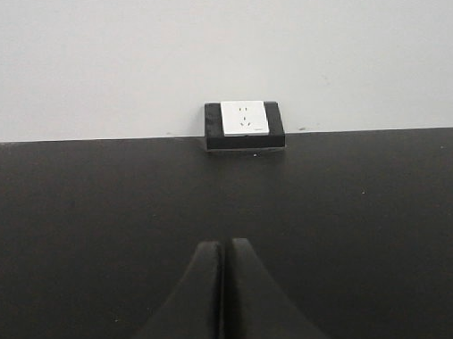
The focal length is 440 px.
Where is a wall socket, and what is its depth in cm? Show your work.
Position in the image: (245, 119)
Edges: (223, 119), (267, 117)
Apparent span = √((267 − 223)² + (119 − 117)²) = 44 px
Physical span ≈ 8.4 cm
Depth = focal length × physical span / apparent span = 440 × 8.4 / 44 = 84.0 cm
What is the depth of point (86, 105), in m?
0.854
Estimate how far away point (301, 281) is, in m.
0.431
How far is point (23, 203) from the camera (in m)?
0.602
